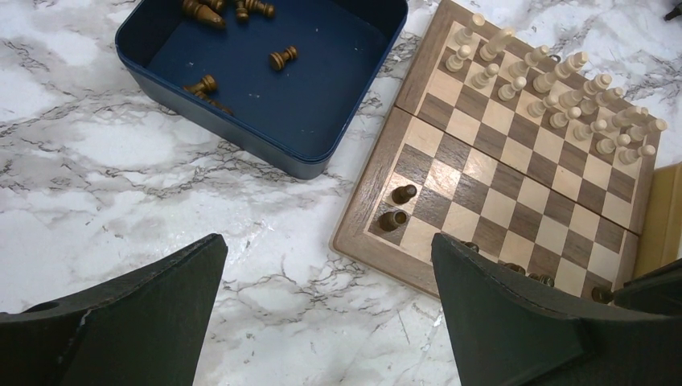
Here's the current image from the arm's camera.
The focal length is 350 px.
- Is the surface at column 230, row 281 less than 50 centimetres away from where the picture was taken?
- Yes
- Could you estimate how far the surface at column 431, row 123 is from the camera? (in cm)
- 32.9 centimetres
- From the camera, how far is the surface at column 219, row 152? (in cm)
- 31.0 centimetres
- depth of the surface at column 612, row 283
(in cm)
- 33.7 centimetres
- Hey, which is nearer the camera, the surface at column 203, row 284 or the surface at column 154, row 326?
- The surface at column 154, row 326
